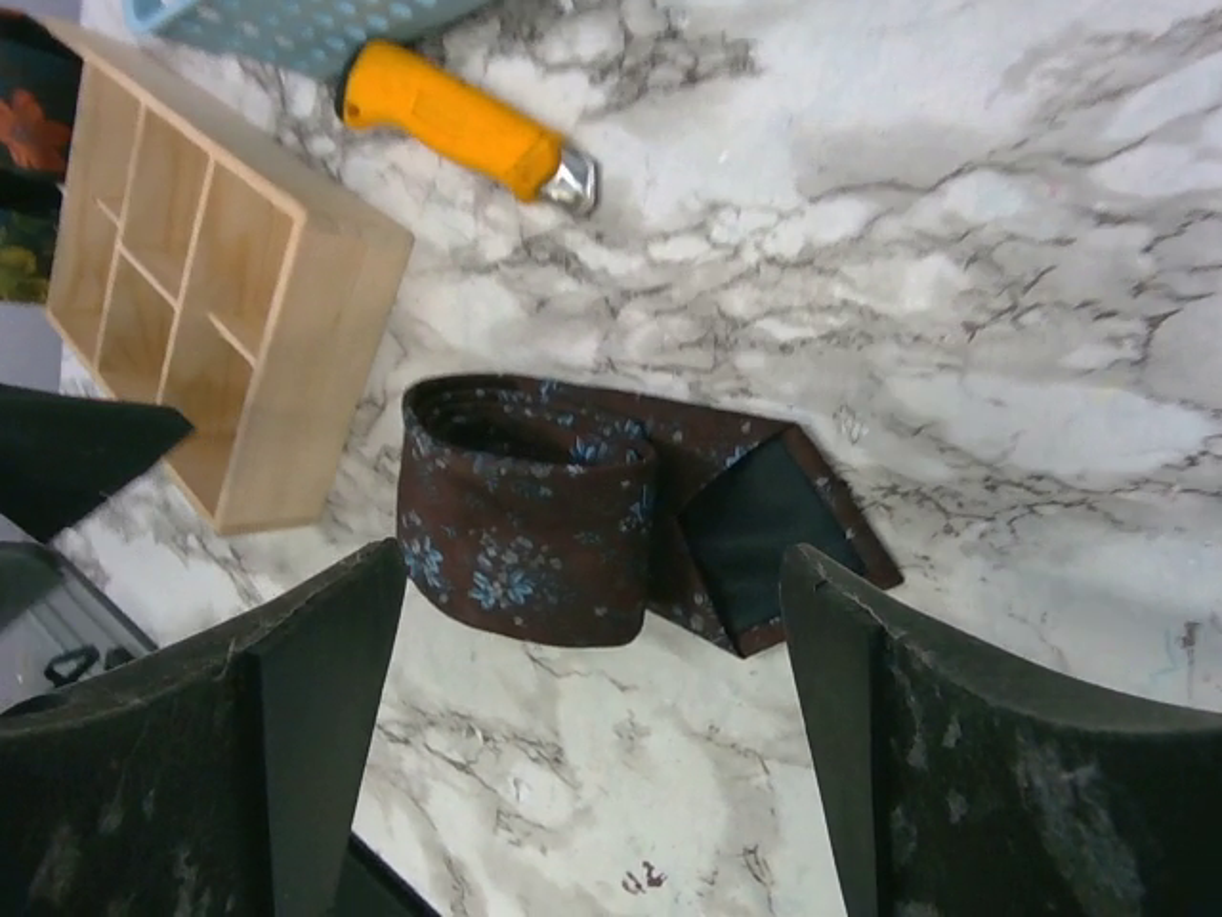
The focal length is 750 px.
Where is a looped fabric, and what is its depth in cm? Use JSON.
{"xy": [566, 507], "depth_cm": 22.2}
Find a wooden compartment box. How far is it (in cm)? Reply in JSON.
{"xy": [226, 281], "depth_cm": 36.3}
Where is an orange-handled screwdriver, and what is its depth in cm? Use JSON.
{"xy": [392, 86], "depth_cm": 30.5}
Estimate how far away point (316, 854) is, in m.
0.107
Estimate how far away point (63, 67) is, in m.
0.401
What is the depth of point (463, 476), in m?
0.225
